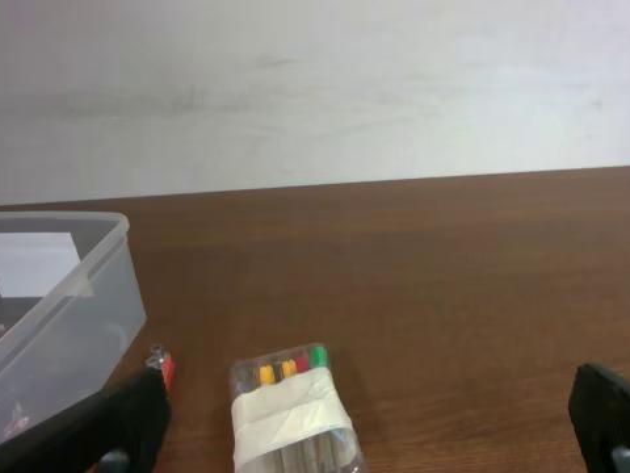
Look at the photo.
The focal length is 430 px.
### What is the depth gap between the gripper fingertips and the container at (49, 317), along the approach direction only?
Roughly 0.128 metres ahead of the tips.

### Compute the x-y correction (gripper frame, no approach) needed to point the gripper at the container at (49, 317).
Move 0.188 metres to the left and 0.077 metres down.

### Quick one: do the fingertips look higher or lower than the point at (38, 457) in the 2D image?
In the 2D image, the fingertips appear higher than the point at (38, 457).

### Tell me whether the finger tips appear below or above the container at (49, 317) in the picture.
In the picture, the finger tips are below the container at (49, 317).

